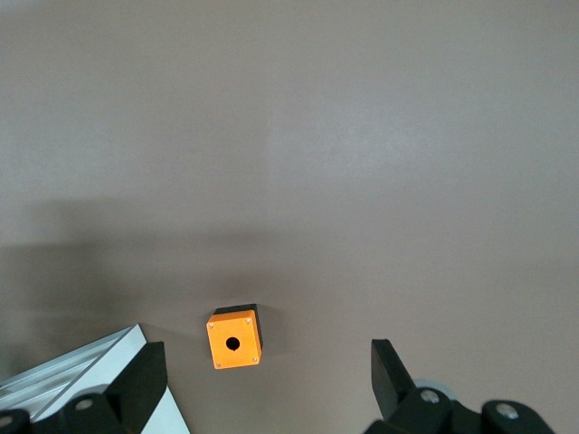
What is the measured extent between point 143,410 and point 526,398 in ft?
2.328

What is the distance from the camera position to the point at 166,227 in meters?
0.594

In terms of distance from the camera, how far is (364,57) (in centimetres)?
55.2

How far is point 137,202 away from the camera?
591 mm

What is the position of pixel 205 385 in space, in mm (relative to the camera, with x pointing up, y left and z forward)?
(-300, 154, 624)

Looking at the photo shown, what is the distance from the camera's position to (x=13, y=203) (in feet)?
1.962

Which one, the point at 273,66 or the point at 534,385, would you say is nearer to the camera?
the point at 273,66

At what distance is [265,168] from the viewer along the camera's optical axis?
1.894 ft

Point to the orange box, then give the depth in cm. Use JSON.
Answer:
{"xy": [236, 340], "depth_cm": 56.0}

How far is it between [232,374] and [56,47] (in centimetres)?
62.6

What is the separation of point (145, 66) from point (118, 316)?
42.8 centimetres

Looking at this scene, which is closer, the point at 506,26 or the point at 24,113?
the point at 506,26

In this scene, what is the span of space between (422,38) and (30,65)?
2.089 feet

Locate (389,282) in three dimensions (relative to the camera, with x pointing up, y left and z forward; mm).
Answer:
(-108, -165, 591)

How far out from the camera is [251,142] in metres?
0.573

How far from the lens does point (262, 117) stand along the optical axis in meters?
0.568

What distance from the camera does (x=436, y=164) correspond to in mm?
567
